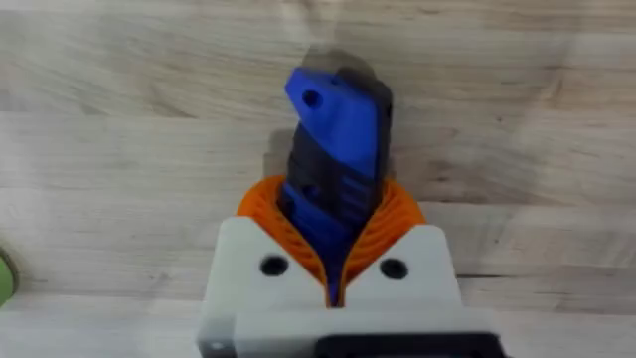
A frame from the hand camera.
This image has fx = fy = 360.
Query: The spot at pixel (498,243) is how far from the camera? A rough figure will do.
Result: 22 cm
Query: I want to know how far the spot at pixel (44,77) is from the camera. A rough figure will do.
Result: 18 cm
Query: How far away does the spot at pixel (574,336) sit from the point where this was shot? A rough figure will do.
Result: 26 cm
Query: Along the viewing direction, how far away is the spot at pixel (179,42)? A rough figure will do.
Result: 17 cm
Query: closer to camera: the spot at pixel (506,51) or the spot at pixel (606,223)?
Result: The spot at pixel (506,51)
Query: What is the distance between the spot at pixel (606,223) and the spot at pixel (498,243), measured point to point? A rough figure will do.
Result: 6 cm
Query: How far into the scene is the spot at pixel (444,162), counting from the camera? A rough figure will do.
Result: 20 cm
